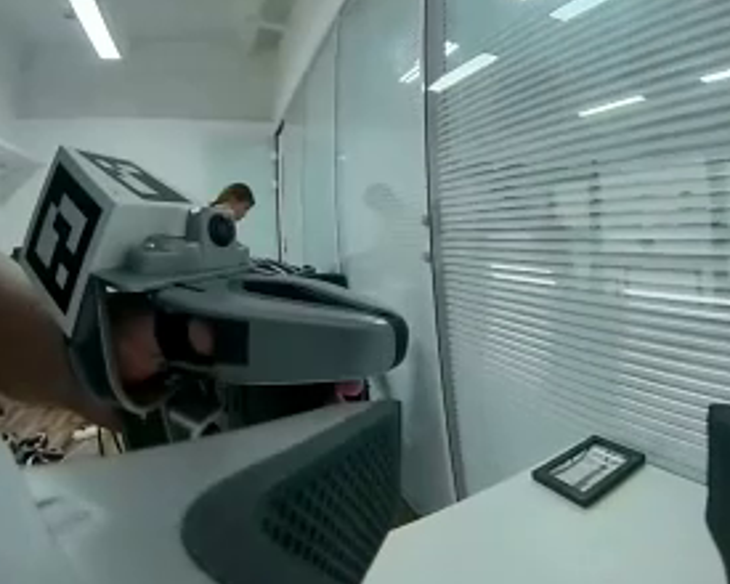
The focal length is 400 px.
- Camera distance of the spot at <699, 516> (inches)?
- 15.7 in.
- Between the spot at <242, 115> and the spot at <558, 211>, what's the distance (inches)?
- That's roughly 212.5 in.
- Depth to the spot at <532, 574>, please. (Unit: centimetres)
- 42.6 cm, roughly.
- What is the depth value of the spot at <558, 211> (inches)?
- I'd say 27.4 in.
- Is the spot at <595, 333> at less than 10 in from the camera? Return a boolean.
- False
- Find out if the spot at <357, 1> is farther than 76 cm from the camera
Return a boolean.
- True
